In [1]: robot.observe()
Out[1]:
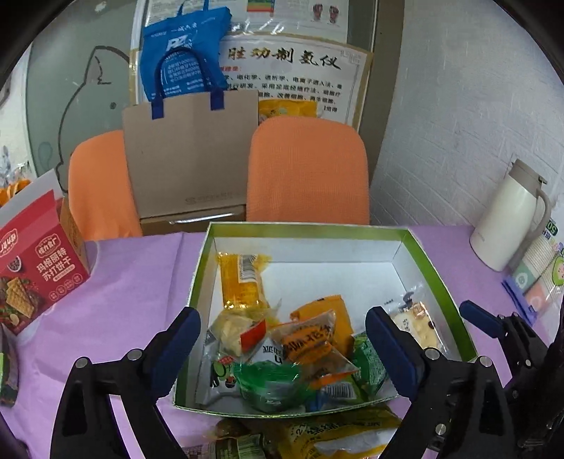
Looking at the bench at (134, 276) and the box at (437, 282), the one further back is the bench.
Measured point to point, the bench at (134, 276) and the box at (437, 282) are 41.0 cm apart.
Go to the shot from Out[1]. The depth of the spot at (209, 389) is 15.0 cm.
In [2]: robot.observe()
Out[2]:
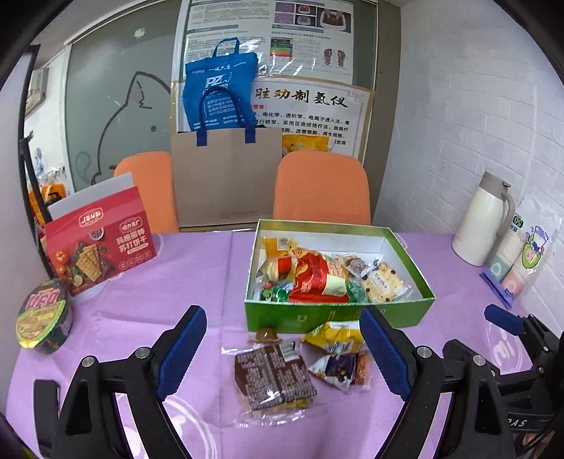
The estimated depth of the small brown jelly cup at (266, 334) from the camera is 27.2 cm.
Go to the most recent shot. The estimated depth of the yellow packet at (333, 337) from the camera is 21.8 cm.
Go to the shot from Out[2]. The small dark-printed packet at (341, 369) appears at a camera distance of 21.5 cm.
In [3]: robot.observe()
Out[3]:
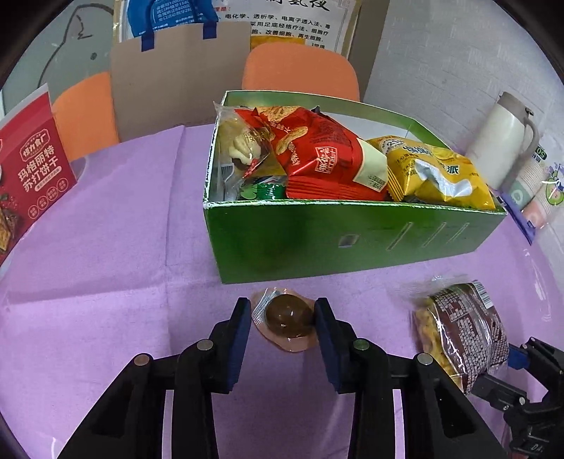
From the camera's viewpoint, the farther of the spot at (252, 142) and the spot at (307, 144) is the spot at (252, 142).
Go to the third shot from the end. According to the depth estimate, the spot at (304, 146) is 53.7 cm from the camera.
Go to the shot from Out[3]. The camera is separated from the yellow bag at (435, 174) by 11.7 cm.
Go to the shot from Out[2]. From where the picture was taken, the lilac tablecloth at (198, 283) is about 36.0 cm away.
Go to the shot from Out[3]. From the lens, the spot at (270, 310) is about 12.1 cm away.
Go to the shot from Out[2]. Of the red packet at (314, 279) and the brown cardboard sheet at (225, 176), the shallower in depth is the red packet.
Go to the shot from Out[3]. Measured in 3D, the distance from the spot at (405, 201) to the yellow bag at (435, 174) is 3.5 cm.
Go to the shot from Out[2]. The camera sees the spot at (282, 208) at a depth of 73.6 cm.
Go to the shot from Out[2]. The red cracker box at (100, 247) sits 30.5 cm from the camera.
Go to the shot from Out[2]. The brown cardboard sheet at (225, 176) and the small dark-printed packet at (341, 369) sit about 73.5 cm from each other.
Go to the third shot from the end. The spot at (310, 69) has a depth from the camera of 62.3 cm.
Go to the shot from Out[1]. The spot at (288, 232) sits 27.3 cm from the camera.
